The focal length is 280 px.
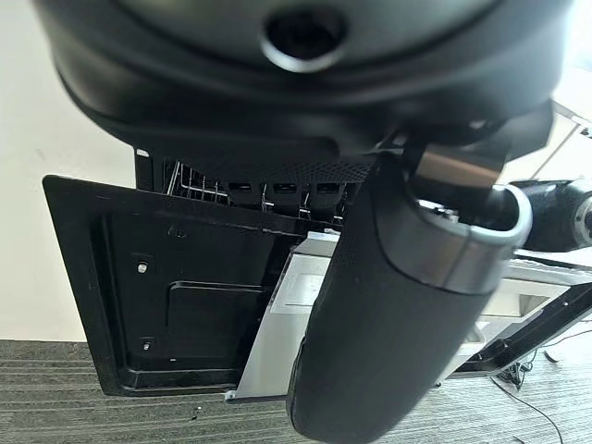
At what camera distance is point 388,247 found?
0.065 meters

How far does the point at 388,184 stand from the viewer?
0.210 feet

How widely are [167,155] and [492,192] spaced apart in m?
0.075

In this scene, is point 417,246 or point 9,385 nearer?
point 417,246

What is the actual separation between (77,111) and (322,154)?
0.427 metres

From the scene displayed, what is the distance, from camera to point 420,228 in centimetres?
6.0

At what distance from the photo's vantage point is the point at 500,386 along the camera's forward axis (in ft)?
3.107

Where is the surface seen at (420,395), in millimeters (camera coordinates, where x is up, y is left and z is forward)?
(-49, -34, 85)

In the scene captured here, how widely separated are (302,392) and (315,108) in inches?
3.71

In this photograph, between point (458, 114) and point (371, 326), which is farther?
point (371, 326)

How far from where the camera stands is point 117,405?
0.586m

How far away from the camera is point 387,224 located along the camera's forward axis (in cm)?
6.4

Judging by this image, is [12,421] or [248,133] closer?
[248,133]

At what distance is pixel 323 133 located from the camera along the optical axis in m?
0.056

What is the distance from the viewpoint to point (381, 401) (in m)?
0.086

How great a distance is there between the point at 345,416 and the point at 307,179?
0.253 feet

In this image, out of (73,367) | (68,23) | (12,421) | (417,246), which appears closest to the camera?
(68,23)

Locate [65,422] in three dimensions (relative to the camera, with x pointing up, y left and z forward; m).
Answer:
(-0.368, 0.477, 0.537)

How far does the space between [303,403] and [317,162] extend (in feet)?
0.283

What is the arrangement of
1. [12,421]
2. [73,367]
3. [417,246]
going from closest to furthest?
[417,246], [12,421], [73,367]

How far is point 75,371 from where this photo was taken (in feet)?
1.979

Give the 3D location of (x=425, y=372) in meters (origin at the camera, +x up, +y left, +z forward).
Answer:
(-0.039, -0.032, 0.079)
